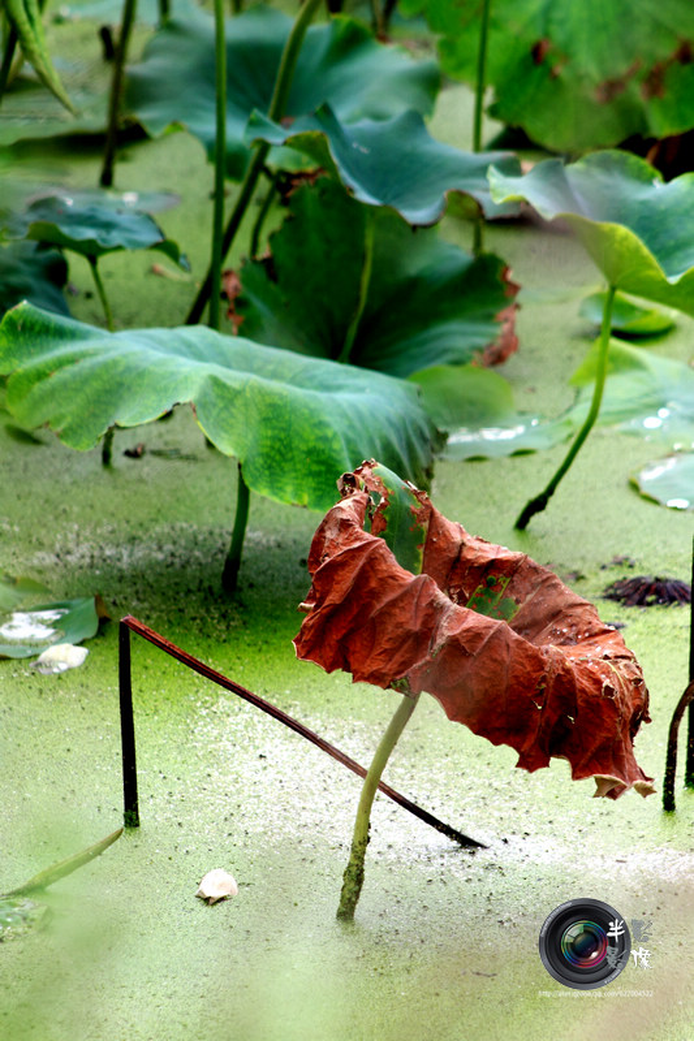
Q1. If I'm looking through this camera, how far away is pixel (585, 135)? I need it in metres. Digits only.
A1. 3.075

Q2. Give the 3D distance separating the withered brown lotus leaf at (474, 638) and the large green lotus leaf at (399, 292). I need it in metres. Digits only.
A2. 1.172

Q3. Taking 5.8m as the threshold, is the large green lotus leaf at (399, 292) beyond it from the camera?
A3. No.

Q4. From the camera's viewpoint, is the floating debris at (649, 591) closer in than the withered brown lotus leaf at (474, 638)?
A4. No.

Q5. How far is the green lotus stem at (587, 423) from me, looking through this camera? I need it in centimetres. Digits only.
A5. 220.9

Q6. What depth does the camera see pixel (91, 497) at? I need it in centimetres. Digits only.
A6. 235.0

